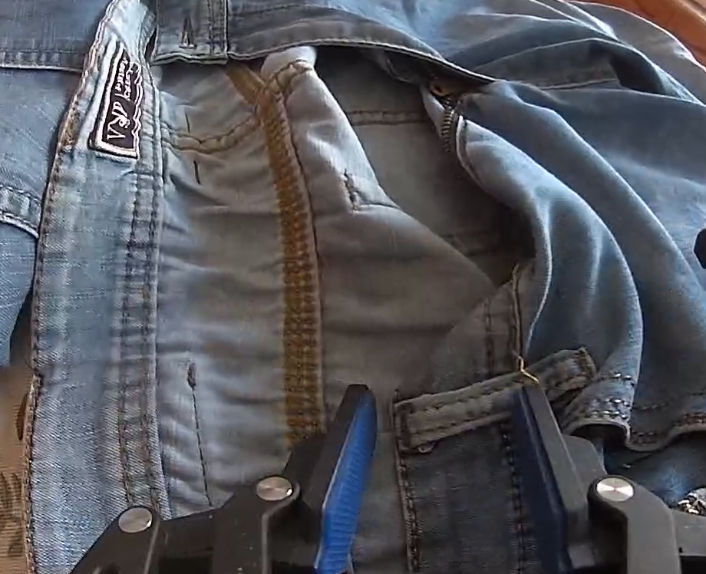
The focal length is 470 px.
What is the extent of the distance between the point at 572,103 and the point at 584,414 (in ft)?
0.57

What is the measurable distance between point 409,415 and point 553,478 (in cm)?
4.6

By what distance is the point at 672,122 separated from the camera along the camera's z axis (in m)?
0.22

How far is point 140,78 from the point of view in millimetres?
162

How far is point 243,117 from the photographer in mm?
177

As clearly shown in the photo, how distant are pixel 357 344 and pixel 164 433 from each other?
0.06m

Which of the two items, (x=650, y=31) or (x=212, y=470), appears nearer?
(x=212, y=470)

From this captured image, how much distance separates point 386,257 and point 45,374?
0.10m

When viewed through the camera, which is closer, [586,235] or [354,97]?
[586,235]

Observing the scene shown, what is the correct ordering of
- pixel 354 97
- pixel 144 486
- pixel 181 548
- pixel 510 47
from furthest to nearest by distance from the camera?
pixel 510 47 → pixel 354 97 → pixel 144 486 → pixel 181 548

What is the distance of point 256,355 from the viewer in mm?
127

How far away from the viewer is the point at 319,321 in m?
0.13

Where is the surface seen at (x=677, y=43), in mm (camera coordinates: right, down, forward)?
(308, -248, 342)

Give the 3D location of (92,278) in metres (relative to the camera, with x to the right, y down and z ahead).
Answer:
(-0.076, -0.003, 0.122)

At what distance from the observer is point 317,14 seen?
20.3 cm

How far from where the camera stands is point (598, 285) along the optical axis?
0.11 metres

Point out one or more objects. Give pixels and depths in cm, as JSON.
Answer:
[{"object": "cluttered wooden sideboard", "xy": [648, 2], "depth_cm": 108.5}]

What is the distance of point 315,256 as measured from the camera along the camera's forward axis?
0.14 metres
